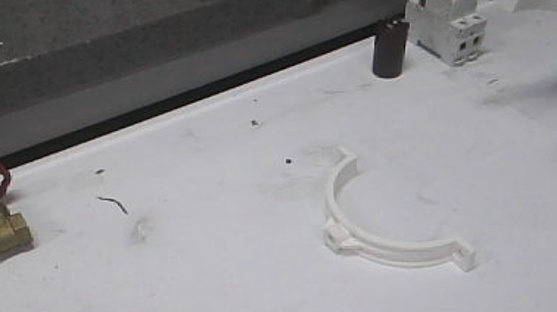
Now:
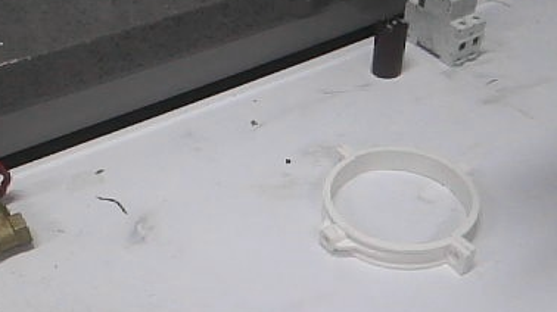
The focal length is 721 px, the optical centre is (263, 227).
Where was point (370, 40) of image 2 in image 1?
[370, 40]
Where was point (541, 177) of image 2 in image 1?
[542, 177]
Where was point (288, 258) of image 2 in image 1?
[288, 258]
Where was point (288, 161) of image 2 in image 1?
[288, 161]
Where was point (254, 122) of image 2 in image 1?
[254, 122]
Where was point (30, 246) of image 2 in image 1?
[30, 246]
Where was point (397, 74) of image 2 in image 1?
[397, 74]
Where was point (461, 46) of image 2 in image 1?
[462, 46]
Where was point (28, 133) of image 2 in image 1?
[28, 133]
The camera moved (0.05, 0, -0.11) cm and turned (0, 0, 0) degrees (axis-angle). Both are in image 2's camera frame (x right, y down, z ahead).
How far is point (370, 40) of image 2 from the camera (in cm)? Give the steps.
Same point in image 1: (370, 40)
Lens distortion: small
With the camera's turn undone = (370, 40) rotated by (0, 0, 0) degrees = (370, 40)
Parallax in x = 370 - 370 = 0 px, too small to triangulate
Depth ~ 75.6 cm
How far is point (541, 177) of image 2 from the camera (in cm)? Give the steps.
Same point in image 1: (542, 177)
Lens distortion: small
With the camera's turn undone = (542, 177) rotated by (0, 0, 0) degrees = (542, 177)
Parallax in x = 542 - 541 = 1 px, too small to triangulate
Depth ~ 59.6 cm
